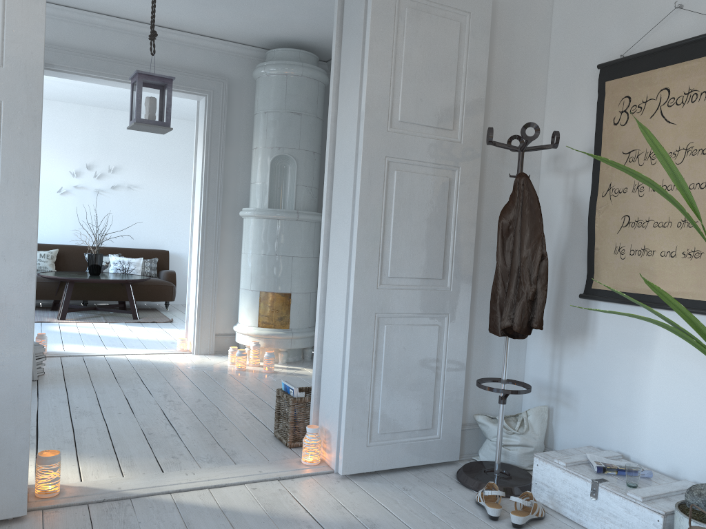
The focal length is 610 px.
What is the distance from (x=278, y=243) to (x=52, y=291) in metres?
4.02

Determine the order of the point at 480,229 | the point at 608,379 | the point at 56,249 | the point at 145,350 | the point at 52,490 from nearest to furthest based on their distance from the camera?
the point at 52,490 < the point at 608,379 < the point at 480,229 < the point at 145,350 < the point at 56,249

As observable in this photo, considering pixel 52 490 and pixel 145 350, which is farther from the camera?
pixel 145 350

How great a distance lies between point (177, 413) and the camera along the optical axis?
144 inches

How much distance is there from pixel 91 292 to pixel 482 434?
20.4ft

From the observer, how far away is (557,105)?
3225 mm

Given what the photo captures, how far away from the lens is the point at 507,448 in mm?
3072

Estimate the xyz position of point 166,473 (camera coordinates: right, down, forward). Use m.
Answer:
(-0.83, 0.88, 2.72)

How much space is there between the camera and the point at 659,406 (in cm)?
264

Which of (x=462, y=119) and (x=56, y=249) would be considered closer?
(x=462, y=119)

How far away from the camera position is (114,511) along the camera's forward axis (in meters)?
2.34

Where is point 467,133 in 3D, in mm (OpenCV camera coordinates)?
(559, -691, 2977)

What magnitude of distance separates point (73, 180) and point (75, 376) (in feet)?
16.6

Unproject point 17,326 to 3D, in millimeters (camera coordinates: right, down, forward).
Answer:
(-1183, 180, 2155)

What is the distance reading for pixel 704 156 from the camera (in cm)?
246

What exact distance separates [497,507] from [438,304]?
3.16ft

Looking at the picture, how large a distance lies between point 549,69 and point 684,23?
769 mm

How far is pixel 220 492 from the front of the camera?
8.48 ft

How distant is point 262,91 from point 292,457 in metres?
3.41

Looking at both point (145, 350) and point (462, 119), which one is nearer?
point (462, 119)

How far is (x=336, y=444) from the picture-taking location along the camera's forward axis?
9.45 feet

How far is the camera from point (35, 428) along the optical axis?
325 cm

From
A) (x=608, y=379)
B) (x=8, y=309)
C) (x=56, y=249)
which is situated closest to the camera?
(x=8, y=309)
